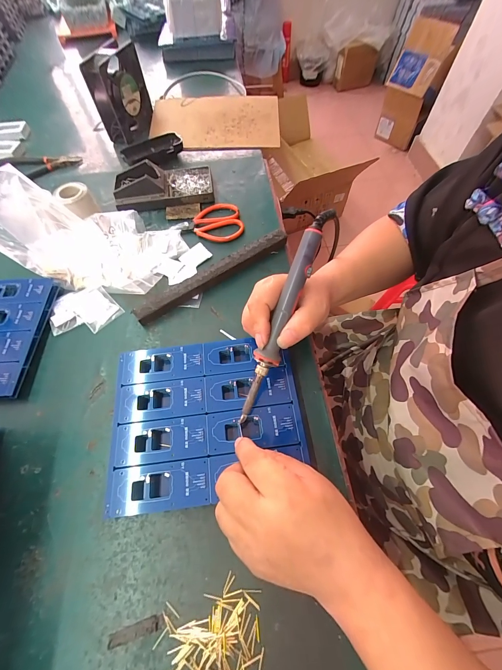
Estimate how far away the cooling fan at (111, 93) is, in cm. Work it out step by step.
Opposite edges: (104, 47), (132, 144)
Real size parallel to the image plane ~ 19.3 cm
Size in pixels = sqrt((132 - 104)**2 + (144 - 47)**2) = 101 px
Focal length ~ 280 px
Distance = focal length * real size / size in pixels = 280 * 19.3 / 101 = 53.5 cm
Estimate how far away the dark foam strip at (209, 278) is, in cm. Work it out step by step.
Opposite edges: (136, 318), (285, 233)
Real size parallel to the image plane ~ 23.8 cm
Size in pixels = sqrt((285 - 136)**2 + (318 - 233)**2) = 172 px
Distance = focal length * real size / size in pixels = 280 * 23.8 / 172 = 38.7 cm
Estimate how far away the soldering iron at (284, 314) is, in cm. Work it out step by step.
Opposite edges: (333, 209), (240, 429)
Real size parallel to the image plane ~ 23.6 cm
Size in pixels = sqrt((333 - 240)**2 + (429 - 209)**2) = 239 px
Distance = focal length * real size / size in pixels = 280 * 23.6 / 239 = 27.6 cm
